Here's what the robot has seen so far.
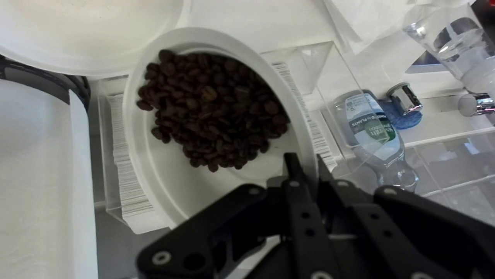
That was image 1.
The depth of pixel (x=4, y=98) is 9 inches.
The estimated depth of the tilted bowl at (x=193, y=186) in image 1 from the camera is 9 inches.
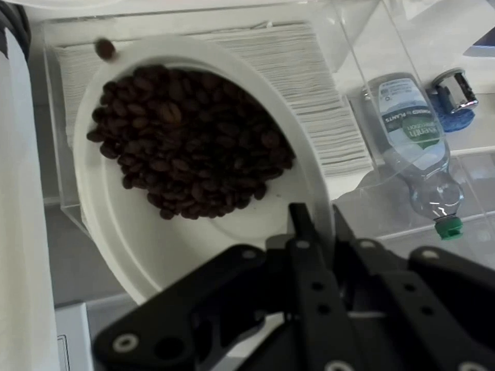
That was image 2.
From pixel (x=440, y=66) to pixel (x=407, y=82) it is 2 inches.
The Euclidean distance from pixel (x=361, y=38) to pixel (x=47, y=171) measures 13 inches.
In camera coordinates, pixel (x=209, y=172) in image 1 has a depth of 9 inches.
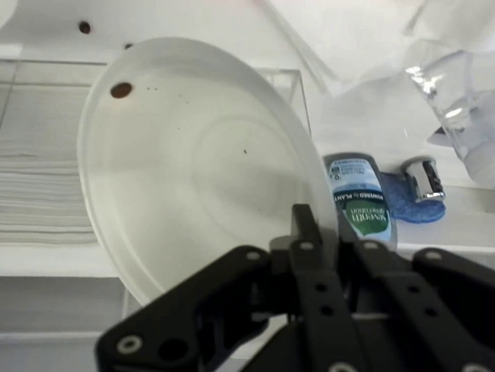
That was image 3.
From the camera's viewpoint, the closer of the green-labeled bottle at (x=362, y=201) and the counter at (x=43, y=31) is the counter.
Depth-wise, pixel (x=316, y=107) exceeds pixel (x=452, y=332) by 13 inches.
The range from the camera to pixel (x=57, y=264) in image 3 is 12 inches.
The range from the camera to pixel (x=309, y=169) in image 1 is 6 inches.
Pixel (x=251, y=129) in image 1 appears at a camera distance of 7 inches.
